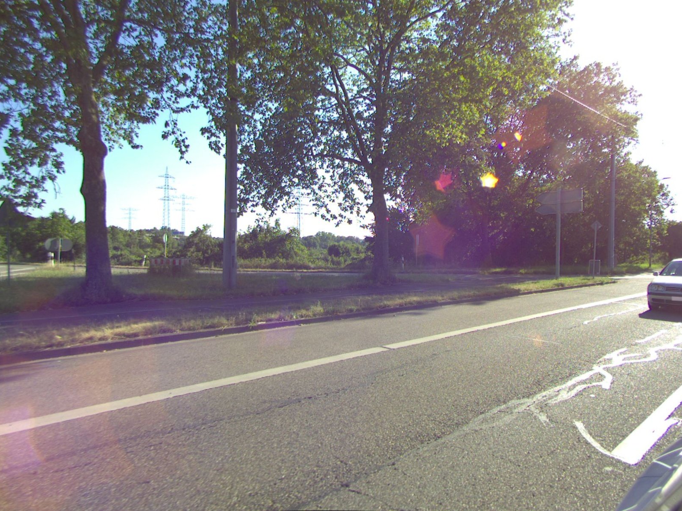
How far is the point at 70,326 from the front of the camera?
7.08m

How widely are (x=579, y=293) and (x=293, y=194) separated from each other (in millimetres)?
13189

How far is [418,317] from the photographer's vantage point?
31.2 ft

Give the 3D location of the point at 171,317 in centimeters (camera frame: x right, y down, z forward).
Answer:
(-325, 115, 803)

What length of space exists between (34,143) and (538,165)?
2973 centimetres

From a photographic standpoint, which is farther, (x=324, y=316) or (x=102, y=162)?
(x=102, y=162)

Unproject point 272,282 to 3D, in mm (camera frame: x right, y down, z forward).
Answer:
(-2767, 1031, 16894)

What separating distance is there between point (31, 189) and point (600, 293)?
1905cm

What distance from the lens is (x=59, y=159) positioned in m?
12.1

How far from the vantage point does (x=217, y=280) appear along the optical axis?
1843 centimetres

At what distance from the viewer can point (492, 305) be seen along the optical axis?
38.3 ft

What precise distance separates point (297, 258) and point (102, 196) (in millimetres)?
24525

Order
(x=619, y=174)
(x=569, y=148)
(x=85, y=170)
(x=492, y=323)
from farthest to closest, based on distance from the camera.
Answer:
(x=619, y=174) → (x=569, y=148) → (x=85, y=170) → (x=492, y=323)

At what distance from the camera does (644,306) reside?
11867 mm

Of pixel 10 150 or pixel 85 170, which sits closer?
pixel 85 170

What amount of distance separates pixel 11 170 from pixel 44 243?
14064 millimetres

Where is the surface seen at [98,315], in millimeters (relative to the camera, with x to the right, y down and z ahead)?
(-4985, 1190, 8547)

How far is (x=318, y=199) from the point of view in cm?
2213

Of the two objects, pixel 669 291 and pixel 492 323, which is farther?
pixel 669 291

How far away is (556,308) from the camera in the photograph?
36.6ft

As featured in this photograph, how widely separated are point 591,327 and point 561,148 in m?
29.2

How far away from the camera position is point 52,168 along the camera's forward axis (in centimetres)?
1215

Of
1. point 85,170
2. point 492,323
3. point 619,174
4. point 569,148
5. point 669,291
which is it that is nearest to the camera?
point 492,323
